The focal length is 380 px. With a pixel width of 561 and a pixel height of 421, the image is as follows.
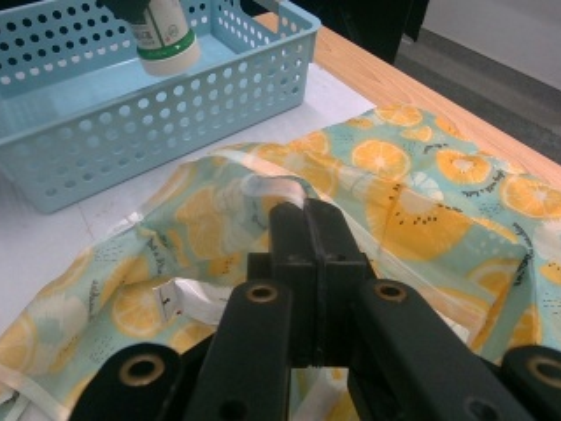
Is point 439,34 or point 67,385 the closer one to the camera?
point 67,385

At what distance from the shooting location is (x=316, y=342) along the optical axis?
8.5cm

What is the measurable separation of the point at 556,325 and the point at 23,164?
0.37 meters

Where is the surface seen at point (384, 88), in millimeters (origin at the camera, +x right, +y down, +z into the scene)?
(124, -145, 457)

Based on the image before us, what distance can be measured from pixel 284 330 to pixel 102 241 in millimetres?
208

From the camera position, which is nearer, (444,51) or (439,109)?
(439,109)

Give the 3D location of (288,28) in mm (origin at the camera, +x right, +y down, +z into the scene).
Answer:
(8, -177, 370)

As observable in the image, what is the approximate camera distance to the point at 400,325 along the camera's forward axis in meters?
0.06

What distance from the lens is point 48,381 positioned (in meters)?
0.21

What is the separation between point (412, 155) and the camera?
336 mm

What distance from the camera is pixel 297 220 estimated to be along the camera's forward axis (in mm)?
110

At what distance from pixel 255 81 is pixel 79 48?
0.736 ft

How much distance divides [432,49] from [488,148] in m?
1.61

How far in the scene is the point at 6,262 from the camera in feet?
0.90

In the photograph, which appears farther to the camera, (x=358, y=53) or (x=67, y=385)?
(x=358, y=53)

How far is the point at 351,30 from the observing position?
1.44m

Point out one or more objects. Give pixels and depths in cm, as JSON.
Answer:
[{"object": "jar", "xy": [162, 35], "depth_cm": 21.1}]

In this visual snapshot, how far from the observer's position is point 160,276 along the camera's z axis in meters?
0.26
